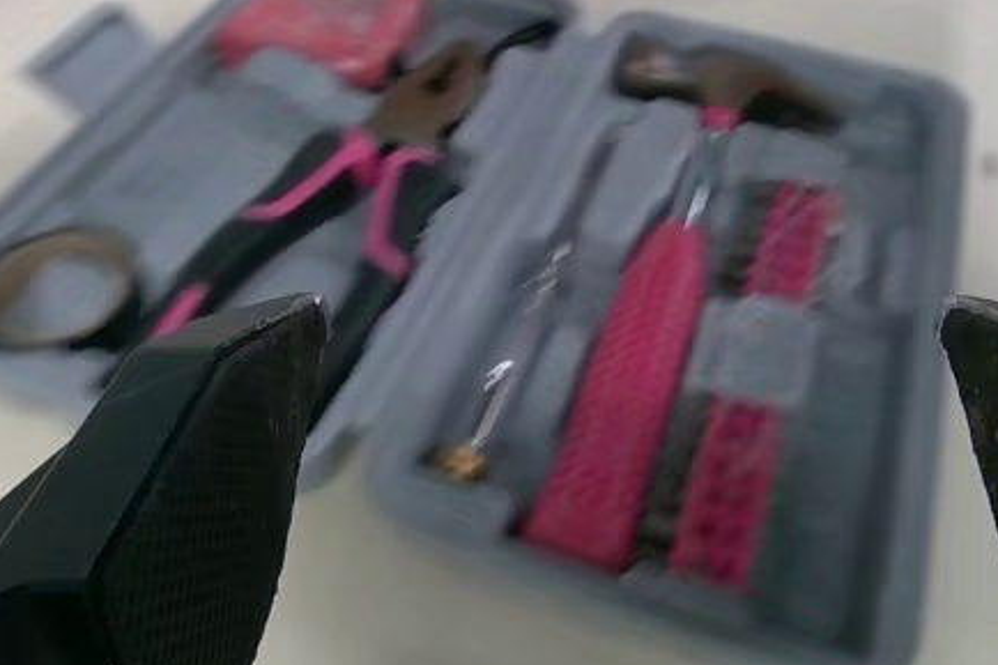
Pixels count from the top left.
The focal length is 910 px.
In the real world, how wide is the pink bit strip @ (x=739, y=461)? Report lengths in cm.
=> I'd put it at 1.7 centimetres.
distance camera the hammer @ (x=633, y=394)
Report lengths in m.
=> 0.211 metres or so.
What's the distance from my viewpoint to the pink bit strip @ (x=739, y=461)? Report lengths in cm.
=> The pink bit strip @ (x=739, y=461) sits about 20.0 centimetres away.
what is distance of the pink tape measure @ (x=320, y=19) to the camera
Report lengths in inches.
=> I'd estimate 11.8 inches.
